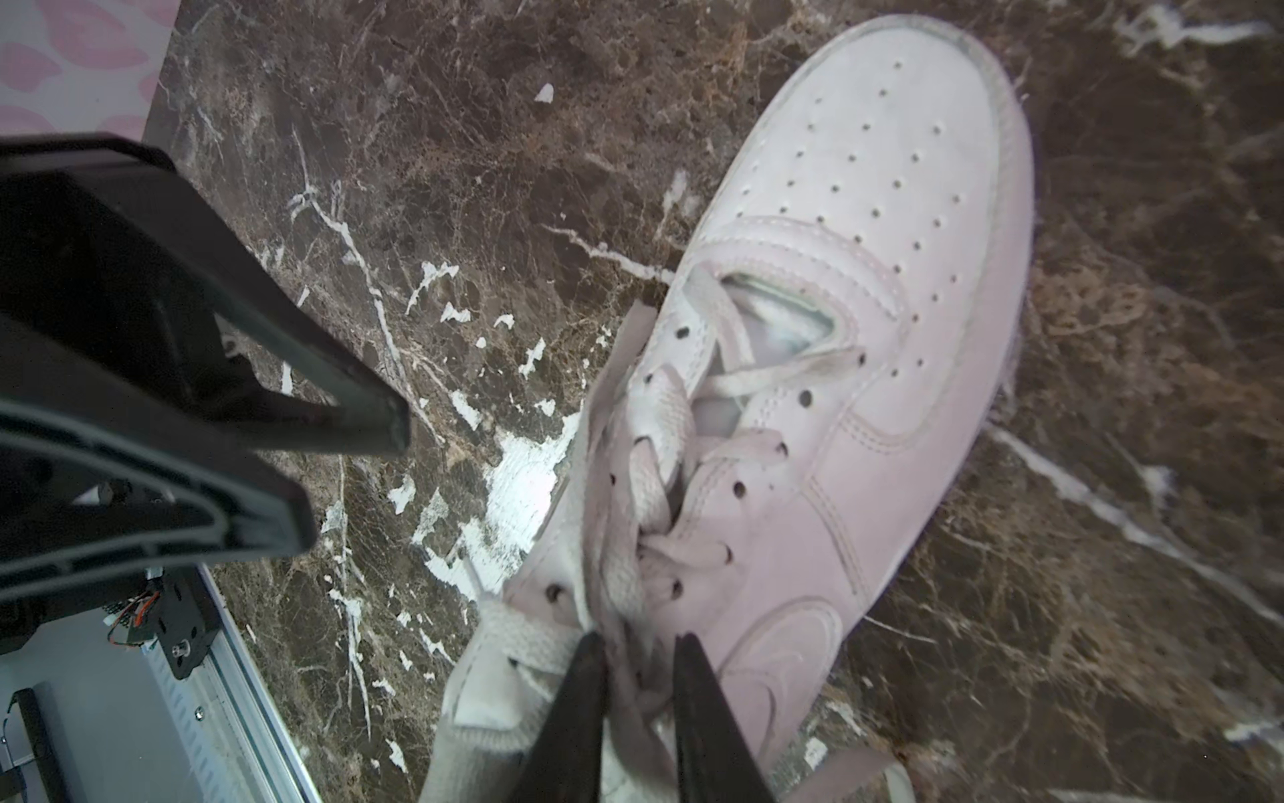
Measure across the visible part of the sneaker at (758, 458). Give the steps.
Real span ~ 16.7 cm
Edges: (609, 752), (973, 38)
Span in the image = sqrt((973 - 609)**2 + (752 - 38)**2) = 801 px
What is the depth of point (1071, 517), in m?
0.137
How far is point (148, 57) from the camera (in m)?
0.421
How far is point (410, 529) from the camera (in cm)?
25.9
